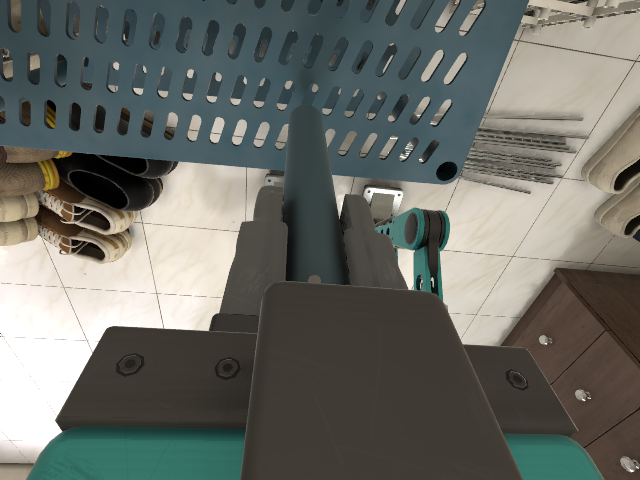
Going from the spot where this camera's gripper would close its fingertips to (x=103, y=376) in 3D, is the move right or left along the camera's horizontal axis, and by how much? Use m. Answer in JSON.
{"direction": "left", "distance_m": 0.034}

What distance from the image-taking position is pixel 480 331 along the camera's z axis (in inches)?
55.04

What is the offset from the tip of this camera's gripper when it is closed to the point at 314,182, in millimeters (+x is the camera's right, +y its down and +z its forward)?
(2, -16, 2)

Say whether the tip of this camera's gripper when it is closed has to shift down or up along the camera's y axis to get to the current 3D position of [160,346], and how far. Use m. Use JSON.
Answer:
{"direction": "down", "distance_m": 0.032}

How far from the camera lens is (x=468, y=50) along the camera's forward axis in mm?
288

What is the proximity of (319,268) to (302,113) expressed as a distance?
166 millimetres

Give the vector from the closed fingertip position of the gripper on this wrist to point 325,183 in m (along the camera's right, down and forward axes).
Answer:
(0.007, -0.016, 0.006)

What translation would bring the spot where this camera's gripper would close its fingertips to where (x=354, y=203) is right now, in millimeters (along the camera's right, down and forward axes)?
(19, -4, -13)

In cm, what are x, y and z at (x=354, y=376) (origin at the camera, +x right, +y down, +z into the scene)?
(0.4, 1.8, 4.4)

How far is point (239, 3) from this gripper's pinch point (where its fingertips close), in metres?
0.21

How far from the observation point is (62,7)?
0.848ft

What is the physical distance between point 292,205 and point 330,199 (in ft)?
0.06

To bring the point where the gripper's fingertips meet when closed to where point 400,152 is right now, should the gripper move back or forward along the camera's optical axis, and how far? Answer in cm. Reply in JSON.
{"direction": "forward", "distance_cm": 18.3}

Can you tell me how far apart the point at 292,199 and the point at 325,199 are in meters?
0.01

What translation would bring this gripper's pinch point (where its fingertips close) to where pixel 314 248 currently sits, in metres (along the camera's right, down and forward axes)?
(0.002, 0.014, -0.038)

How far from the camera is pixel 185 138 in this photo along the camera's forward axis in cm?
32.3

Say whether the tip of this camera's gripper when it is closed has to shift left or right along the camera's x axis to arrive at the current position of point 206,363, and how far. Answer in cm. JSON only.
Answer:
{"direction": "left", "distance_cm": 1.8}

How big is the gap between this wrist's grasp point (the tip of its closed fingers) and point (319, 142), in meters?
0.07

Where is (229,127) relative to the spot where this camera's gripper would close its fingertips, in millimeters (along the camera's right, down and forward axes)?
(-81, -95, 161)

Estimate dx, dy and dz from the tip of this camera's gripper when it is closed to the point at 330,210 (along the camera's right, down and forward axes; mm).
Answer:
(9, -2, -12)
